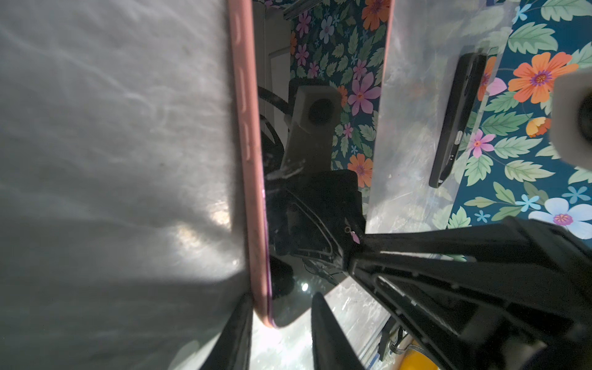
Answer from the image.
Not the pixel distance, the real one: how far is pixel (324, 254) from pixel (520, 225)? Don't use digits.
Twelve centimetres.

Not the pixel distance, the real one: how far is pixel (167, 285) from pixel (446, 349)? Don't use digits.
Thirteen centimetres.

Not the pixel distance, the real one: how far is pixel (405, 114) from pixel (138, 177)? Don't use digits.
Eighteen centimetres.

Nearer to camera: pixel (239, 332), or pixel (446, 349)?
Pixel (239, 332).

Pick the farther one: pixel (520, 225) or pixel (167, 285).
Pixel (520, 225).

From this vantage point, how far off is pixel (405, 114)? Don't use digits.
Seventeen centimetres.

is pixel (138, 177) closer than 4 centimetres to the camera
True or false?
False.

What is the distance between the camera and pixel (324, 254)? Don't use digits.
Eleven centimetres.

